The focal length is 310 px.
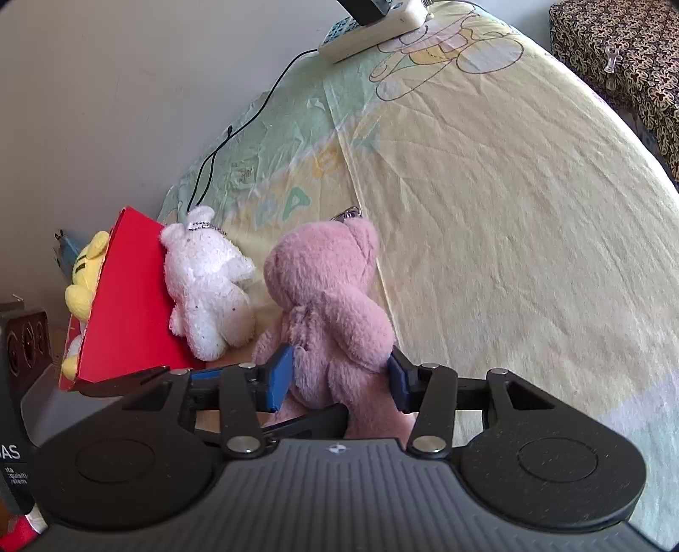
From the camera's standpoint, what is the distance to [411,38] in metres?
0.295

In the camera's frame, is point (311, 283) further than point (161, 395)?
Yes

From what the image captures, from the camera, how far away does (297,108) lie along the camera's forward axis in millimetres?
396

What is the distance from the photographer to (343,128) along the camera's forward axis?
0.979 feet

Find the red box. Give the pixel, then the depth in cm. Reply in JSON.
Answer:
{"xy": [127, 306], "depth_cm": 24.6}

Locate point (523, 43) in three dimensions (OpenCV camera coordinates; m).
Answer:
(0.163, -0.205, 0.188)

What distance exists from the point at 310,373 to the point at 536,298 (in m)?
0.111

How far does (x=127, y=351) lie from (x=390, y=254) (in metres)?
0.236

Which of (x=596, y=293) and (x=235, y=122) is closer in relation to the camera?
(x=596, y=293)

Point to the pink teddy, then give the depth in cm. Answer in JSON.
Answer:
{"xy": [327, 306], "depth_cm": 13.7}

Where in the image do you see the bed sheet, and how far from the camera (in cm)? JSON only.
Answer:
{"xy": [509, 191], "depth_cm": 16.0}

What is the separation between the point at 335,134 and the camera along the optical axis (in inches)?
11.93

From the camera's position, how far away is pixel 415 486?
4.5 centimetres

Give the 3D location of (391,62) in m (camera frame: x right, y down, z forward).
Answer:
(0.058, -0.238, 0.297)

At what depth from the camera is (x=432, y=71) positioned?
0.247 m

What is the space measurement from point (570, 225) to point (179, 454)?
180 millimetres

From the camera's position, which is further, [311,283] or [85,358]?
[85,358]

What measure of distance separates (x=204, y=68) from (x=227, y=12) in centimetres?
12.7

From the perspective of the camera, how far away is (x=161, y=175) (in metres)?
0.687

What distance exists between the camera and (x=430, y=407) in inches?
2.75

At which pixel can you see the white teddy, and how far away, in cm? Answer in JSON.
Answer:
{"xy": [208, 285], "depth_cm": 25.2}
